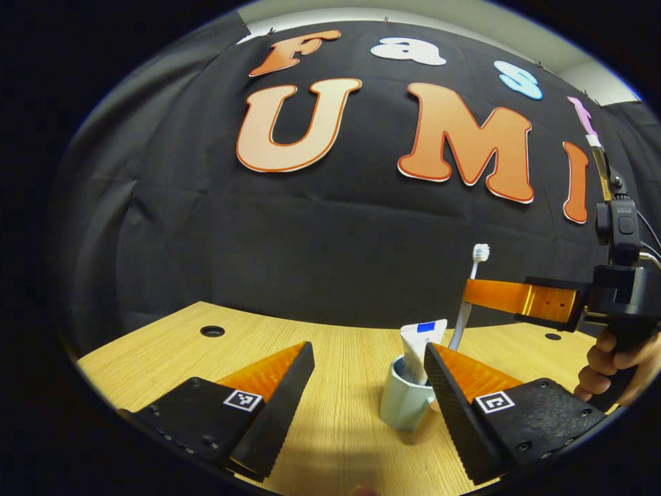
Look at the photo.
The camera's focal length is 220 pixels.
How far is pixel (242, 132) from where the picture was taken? About 478 millimeters.
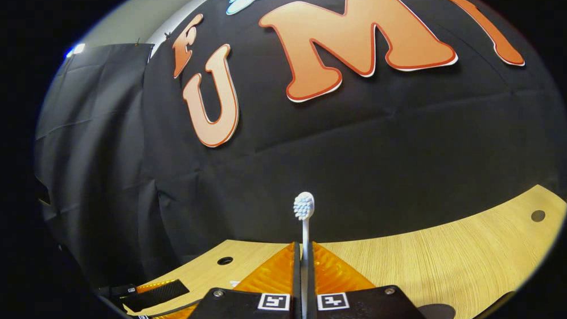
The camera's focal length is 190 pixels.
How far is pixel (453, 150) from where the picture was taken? About 221 millimeters.
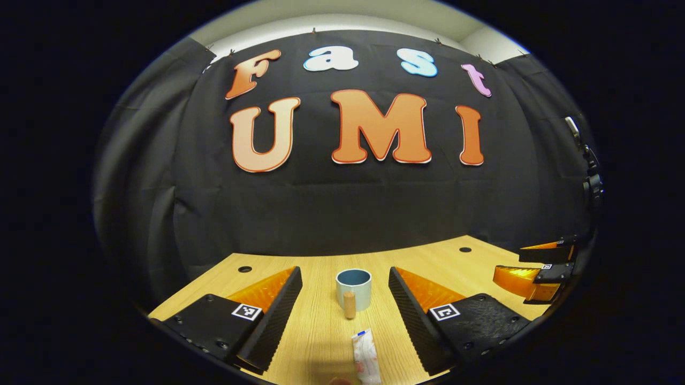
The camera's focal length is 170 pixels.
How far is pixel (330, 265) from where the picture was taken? About 524 millimeters.
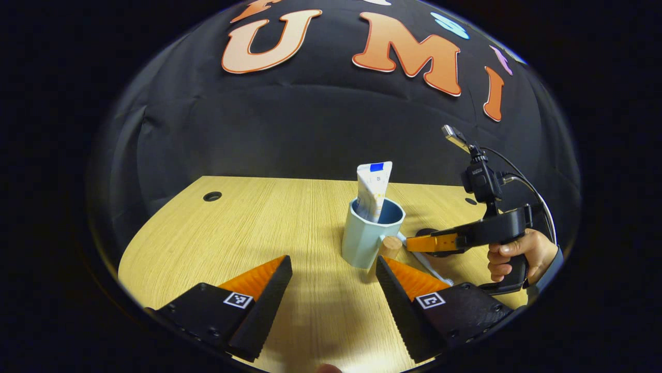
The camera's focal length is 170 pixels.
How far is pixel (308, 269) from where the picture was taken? About 233 millimeters.
